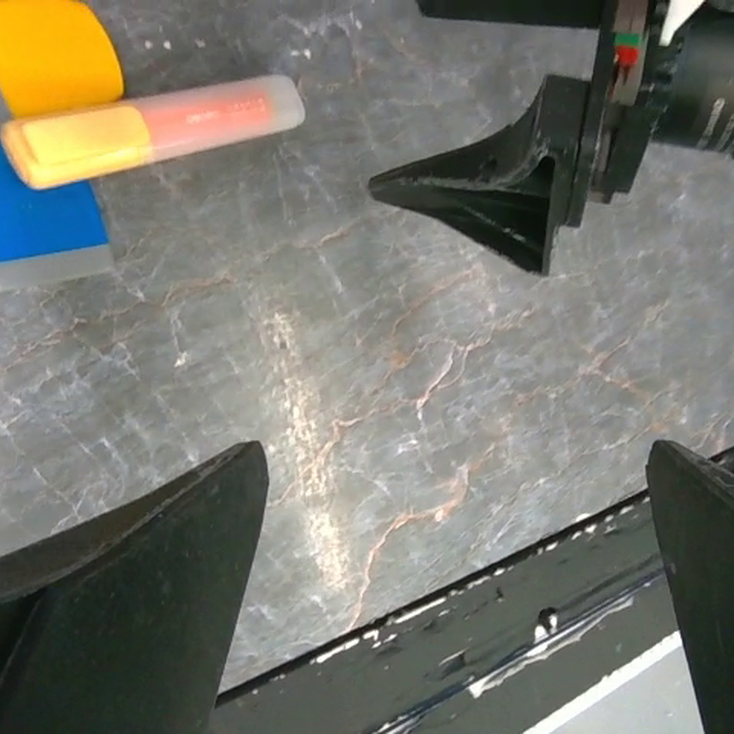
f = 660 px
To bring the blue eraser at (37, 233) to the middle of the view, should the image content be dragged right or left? Right.
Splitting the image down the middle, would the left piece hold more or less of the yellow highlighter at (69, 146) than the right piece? More.
